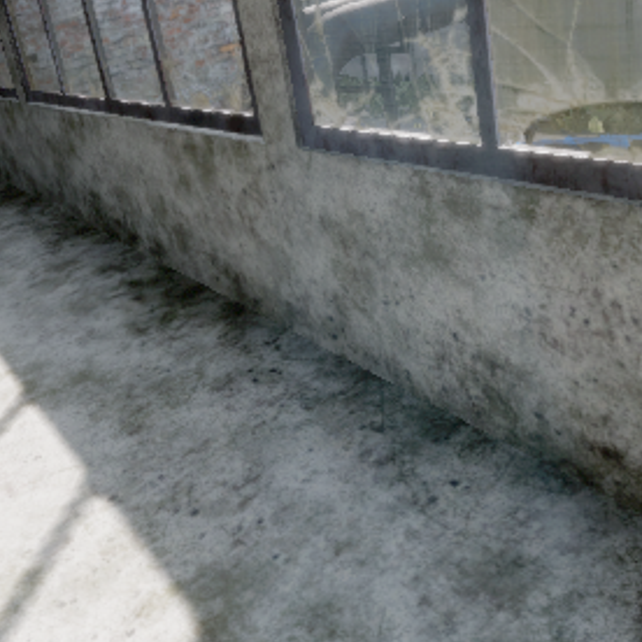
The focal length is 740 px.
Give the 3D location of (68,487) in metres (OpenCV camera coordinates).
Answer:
(-0.82, 0.52, 2.38)

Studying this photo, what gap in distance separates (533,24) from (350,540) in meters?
25.6

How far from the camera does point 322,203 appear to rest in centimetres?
254

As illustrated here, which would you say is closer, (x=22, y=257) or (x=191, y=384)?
(x=191, y=384)

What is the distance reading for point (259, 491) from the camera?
2.27 metres

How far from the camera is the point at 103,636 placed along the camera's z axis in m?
1.88

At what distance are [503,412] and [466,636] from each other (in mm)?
671

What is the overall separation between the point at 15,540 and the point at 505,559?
1338mm

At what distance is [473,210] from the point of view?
2.02 metres

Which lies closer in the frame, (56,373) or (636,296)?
(636,296)

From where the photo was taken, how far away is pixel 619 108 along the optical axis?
855 inches

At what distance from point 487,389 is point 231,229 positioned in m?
1.32

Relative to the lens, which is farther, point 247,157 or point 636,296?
point 247,157

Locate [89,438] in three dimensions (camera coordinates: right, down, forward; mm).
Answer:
(-821, 402, 2597)

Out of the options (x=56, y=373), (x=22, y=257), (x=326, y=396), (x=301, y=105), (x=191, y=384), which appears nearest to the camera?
(x=301, y=105)

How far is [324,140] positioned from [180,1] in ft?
24.4

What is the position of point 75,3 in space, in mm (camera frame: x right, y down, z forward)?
(-2874, -3730, 7954)

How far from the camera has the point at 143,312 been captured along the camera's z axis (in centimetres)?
343

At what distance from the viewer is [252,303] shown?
3269 mm

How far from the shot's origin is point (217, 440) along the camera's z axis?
8.21 ft

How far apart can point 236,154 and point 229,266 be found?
0.61 metres

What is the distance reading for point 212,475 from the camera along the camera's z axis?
2.35m

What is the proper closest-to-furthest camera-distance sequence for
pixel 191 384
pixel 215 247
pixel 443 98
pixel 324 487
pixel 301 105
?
pixel 324 487 < pixel 301 105 < pixel 191 384 < pixel 215 247 < pixel 443 98
